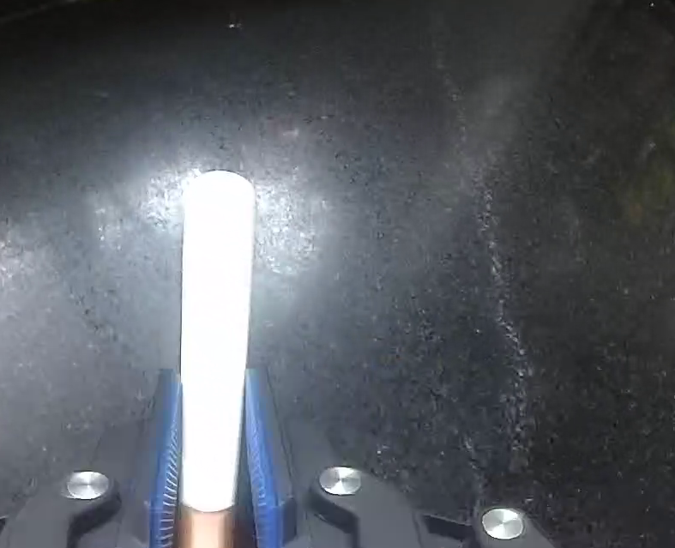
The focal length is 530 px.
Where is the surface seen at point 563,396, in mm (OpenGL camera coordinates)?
(71, -37, -150)

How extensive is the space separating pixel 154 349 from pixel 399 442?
0.224ft

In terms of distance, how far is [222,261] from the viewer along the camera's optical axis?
0.434 feet

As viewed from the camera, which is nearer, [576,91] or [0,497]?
[0,497]

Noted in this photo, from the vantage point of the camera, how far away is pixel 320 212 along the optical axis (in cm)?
16.1

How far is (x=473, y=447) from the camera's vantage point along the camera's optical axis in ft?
0.45

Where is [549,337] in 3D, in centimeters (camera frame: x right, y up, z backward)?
(6.9, -2.0, -15.8)

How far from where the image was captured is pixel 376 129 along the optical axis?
183mm

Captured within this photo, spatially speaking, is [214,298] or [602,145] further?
[602,145]

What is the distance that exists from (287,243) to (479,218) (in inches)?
2.65

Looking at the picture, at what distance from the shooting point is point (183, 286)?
0.14 metres

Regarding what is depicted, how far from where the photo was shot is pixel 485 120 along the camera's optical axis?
0.20m

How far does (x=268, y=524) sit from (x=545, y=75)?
23.3cm

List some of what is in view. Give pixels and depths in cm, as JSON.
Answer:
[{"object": "black countertop", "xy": [461, 210], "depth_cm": 17.4}]

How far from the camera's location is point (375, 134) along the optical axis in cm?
18.2

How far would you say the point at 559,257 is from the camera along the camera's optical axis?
0.574 feet

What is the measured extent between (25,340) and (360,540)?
0.10 metres

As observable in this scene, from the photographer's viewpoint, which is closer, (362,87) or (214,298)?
(214,298)
